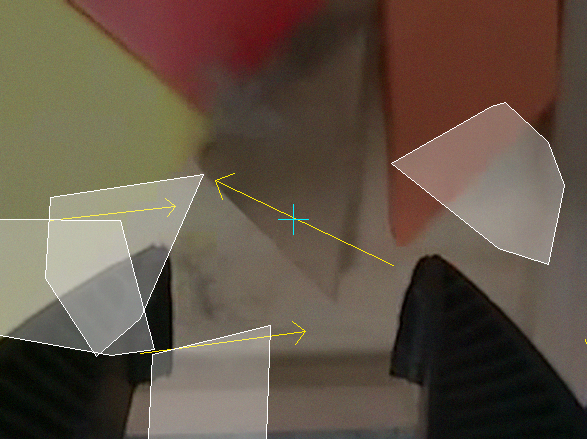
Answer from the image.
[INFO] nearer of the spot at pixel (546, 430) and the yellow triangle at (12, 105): spot at pixel (546, 430)
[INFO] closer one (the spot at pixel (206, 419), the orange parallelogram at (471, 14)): orange parallelogram at (471, 14)
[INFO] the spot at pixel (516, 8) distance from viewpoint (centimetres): 12.7
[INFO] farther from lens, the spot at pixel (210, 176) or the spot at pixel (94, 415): spot at pixel (210, 176)
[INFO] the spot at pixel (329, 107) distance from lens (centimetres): 13.6
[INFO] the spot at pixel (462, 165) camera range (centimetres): 14.0
